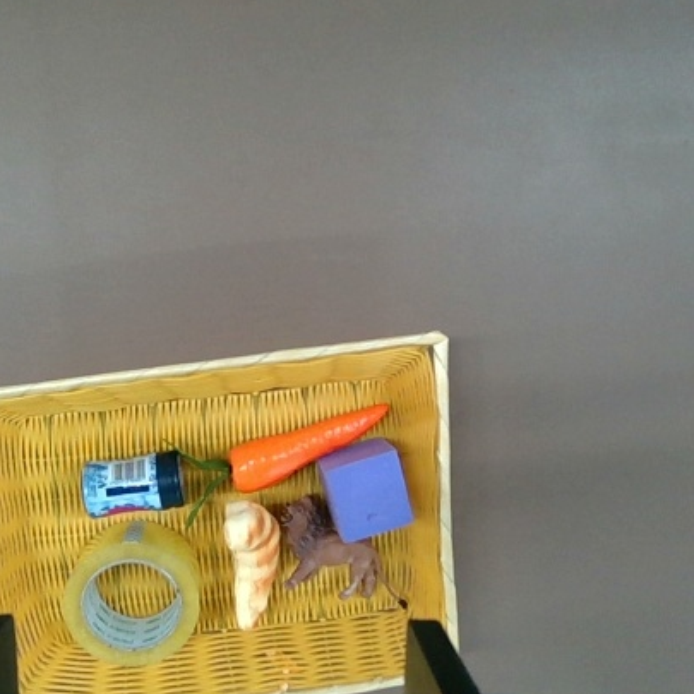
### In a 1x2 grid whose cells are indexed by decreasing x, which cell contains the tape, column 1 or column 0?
Column 1.

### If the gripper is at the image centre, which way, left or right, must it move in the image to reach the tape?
Left.

